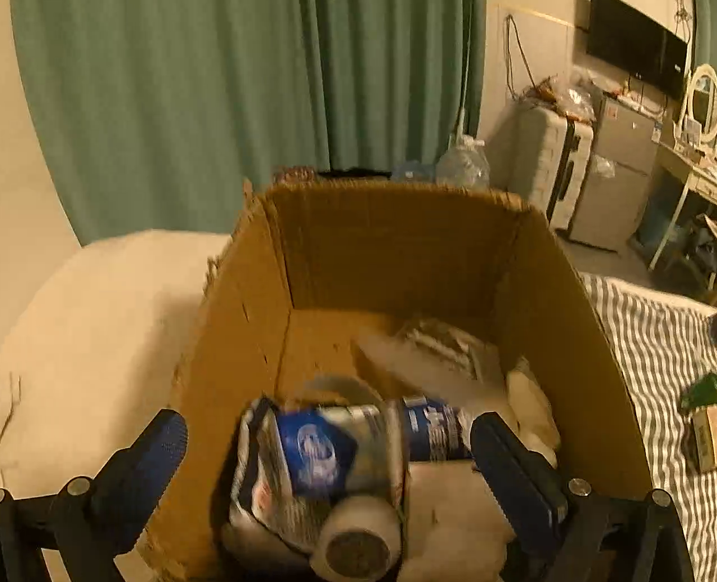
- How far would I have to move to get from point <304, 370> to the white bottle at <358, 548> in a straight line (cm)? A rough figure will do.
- 18 centimeters or so.
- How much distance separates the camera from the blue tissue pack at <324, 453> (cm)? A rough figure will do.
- The blue tissue pack at <324, 453> sits about 18 centimeters away.
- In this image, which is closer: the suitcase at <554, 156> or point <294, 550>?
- The closer one is point <294, 550>.
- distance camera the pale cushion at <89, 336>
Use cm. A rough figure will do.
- Roughly 33 centimeters.
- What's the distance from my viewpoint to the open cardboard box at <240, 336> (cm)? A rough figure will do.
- Roughly 22 centimeters.
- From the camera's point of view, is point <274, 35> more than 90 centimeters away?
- yes
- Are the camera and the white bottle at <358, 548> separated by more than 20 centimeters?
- no
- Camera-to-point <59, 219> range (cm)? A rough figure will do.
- Roughly 39 centimeters from the viewpoint.
